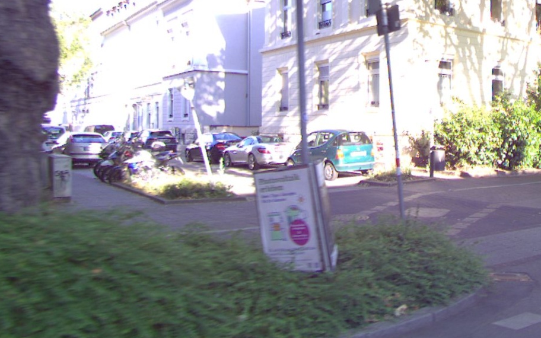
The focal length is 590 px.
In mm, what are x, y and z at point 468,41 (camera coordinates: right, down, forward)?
(7905, -4909, 22454)

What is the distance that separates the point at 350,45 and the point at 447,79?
427 cm

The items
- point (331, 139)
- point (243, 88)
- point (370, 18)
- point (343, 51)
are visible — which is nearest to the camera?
point (331, 139)

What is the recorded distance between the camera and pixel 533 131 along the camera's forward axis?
1829 centimetres

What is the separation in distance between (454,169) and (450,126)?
139cm

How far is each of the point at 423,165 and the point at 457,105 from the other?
337cm

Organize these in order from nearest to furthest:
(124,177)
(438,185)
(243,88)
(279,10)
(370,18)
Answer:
1. (438,185)
2. (124,177)
3. (370,18)
4. (279,10)
5. (243,88)

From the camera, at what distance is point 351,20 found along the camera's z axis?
23877 millimetres

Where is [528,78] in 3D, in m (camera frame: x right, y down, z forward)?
(11.48, -3.85, 24.68)

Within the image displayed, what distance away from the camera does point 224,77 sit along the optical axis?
4134 centimetres

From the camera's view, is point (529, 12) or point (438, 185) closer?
point (438, 185)

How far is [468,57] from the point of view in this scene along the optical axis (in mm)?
22479

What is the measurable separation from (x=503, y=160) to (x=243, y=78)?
25474mm

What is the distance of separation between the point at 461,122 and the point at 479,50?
5696 mm

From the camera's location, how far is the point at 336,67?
25.1 meters

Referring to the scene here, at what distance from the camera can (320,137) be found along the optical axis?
19.4 m

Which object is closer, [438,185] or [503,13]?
[438,185]

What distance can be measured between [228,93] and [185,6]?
256 inches

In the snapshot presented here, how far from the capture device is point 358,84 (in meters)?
23.6

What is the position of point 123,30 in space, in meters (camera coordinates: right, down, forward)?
(-13.27, -12.37, 56.90)

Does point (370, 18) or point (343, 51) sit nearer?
point (370, 18)

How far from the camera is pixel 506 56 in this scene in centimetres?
2380

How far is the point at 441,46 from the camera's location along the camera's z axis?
70.8 ft
